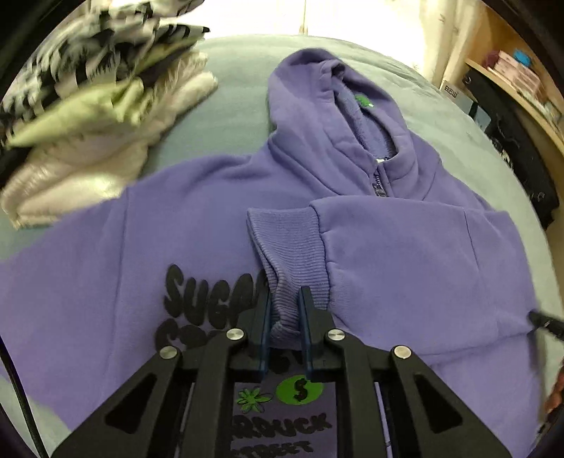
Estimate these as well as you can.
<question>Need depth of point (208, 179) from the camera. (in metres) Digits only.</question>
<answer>0.167</answer>
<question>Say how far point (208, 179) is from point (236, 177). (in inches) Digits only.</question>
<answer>0.9</answer>
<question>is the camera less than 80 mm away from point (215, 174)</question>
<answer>No</answer>
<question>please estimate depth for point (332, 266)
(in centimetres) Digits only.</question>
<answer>13.8</answer>
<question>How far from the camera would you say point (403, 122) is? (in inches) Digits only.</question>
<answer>9.3</answer>
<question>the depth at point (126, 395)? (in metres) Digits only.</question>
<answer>0.041</answer>
